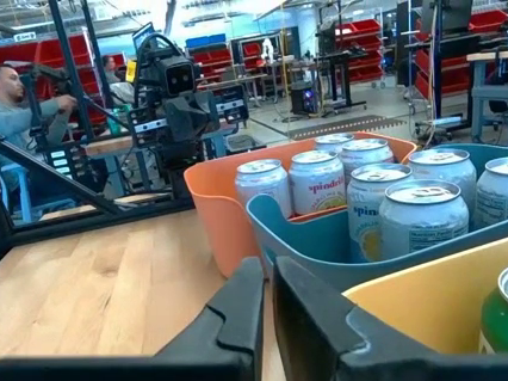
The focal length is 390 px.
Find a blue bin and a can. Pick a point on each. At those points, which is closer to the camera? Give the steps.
Blue bin: at (313, 240), depth ≈ 42.1 cm
Can: at (421, 210), depth ≈ 29.9 cm
Depths: 29.9 < 42.1
Answer: can
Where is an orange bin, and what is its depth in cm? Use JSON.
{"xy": [210, 177], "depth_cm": 57.9}
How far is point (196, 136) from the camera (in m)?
0.556
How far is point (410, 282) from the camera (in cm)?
22.0
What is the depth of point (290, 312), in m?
0.089
